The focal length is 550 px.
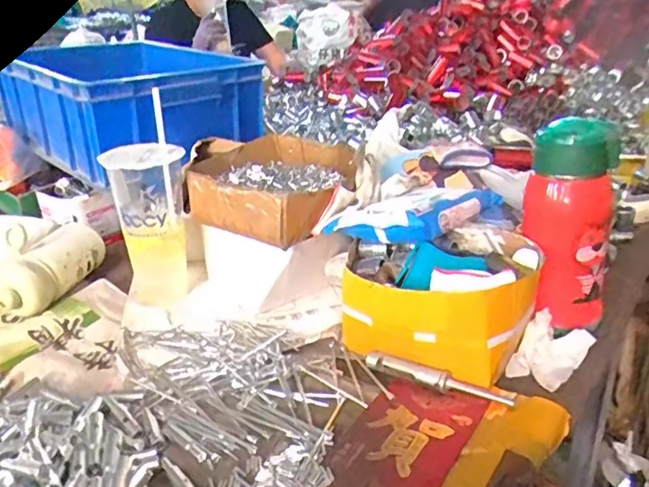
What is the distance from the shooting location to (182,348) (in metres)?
0.560

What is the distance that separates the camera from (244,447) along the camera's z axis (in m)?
0.438

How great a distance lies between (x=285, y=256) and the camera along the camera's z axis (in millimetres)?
615

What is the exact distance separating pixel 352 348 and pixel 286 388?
8.7 centimetres

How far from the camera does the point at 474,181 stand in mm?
714

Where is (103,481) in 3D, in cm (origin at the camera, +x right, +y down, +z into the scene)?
(-15.4, 16.6, 38.2)

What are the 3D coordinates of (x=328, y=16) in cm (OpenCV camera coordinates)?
(2.0, -110.4, 267.1)

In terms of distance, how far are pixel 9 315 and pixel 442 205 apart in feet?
1.673

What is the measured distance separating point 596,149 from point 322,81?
1.030m

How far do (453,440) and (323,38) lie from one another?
2591mm

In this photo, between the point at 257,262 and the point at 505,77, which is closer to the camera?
the point at 257,262

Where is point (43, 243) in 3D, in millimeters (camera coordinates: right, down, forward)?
(-337, 0, 660)

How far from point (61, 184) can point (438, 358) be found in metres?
0.667

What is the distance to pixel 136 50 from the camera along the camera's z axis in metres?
1.149

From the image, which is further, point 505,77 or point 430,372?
point 505,77

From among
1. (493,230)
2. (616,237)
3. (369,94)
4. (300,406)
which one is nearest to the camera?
(300,406)

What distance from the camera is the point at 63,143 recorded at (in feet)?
2.660

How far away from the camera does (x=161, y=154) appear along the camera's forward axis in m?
0.602

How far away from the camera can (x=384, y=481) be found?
15.60 inches

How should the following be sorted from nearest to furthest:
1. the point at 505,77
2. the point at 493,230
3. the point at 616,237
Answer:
the point at 493,230 → the point at 616,237 → the point at 505,77

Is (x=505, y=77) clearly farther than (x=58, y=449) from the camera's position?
Yes

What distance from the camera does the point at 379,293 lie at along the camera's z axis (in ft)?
1.596

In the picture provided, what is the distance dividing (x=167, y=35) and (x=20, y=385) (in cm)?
186.9
